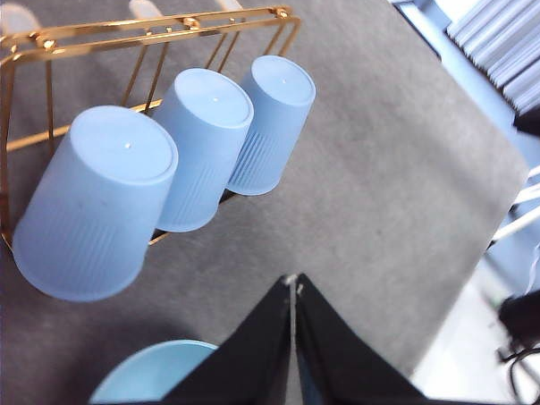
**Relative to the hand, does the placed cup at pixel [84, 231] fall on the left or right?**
Should be left.

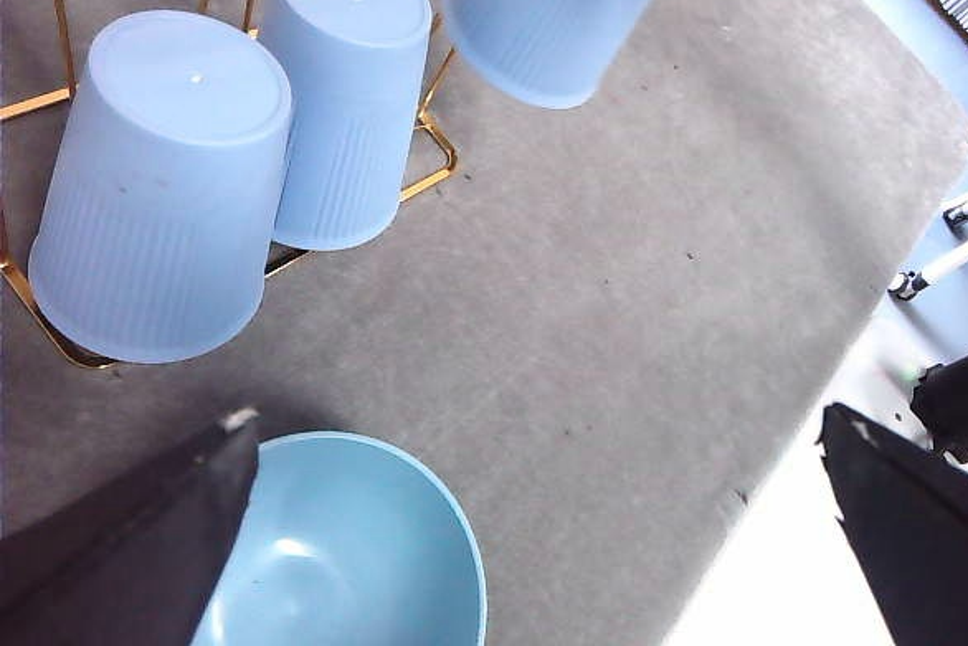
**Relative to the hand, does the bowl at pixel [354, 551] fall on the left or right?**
Should be left.

